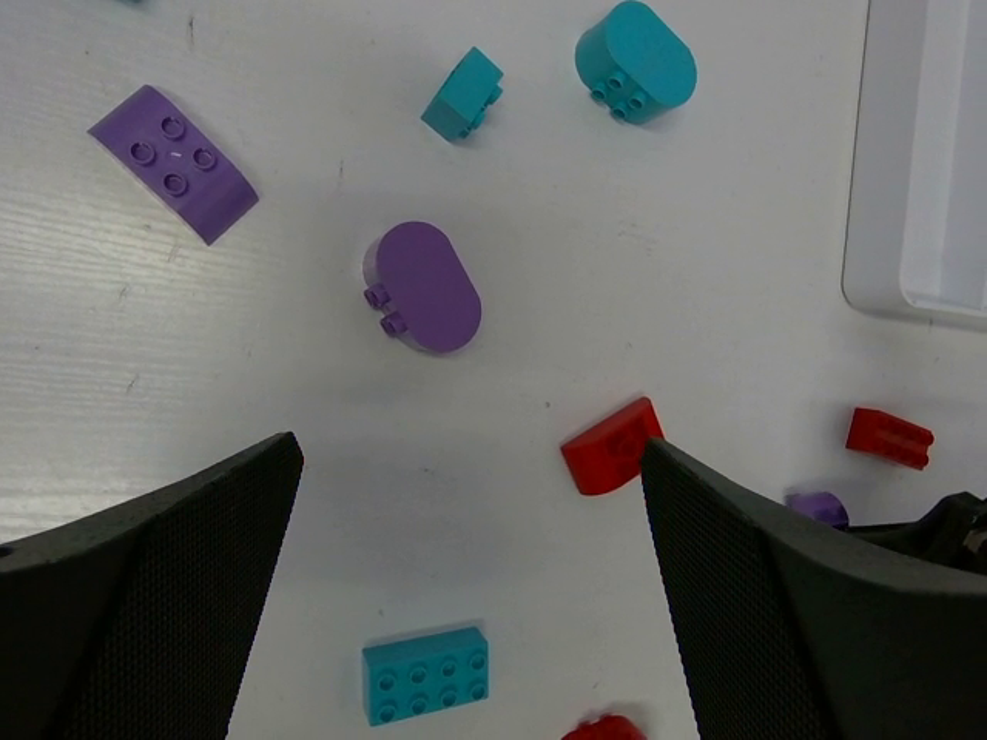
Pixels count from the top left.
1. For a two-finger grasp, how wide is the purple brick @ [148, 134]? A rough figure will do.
Around 1 inch
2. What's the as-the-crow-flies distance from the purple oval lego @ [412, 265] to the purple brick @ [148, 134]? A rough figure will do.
Around 5 inches
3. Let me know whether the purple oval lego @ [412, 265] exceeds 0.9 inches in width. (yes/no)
Yes
